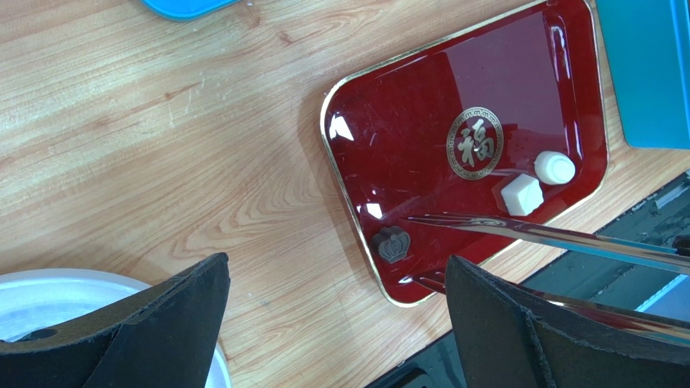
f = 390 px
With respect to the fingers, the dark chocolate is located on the right.
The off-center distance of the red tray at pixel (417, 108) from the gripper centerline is 5.5 cm to the right.
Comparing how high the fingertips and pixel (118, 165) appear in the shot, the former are lower.
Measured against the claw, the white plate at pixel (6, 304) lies left.
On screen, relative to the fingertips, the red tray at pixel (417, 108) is higher.
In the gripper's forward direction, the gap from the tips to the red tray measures 15.3 cm.
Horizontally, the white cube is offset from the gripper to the right.
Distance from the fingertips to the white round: 25.2 cm.
